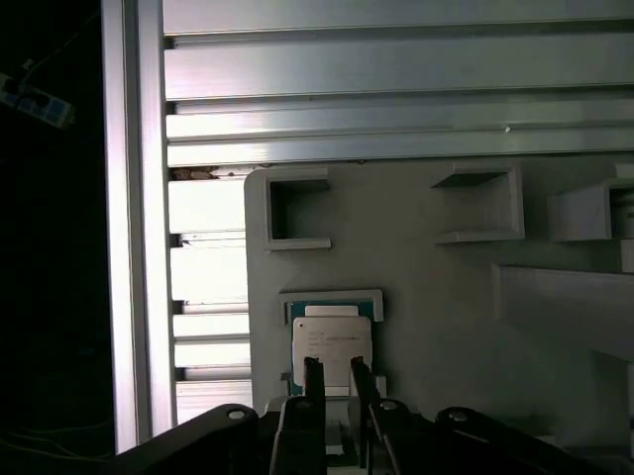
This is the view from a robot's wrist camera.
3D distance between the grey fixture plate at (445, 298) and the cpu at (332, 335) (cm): 6.9
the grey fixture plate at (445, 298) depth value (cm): 22.5
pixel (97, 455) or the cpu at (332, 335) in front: cpu at (332, 335)
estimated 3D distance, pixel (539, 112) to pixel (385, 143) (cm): 9.5
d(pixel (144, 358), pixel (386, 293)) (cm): 14.9
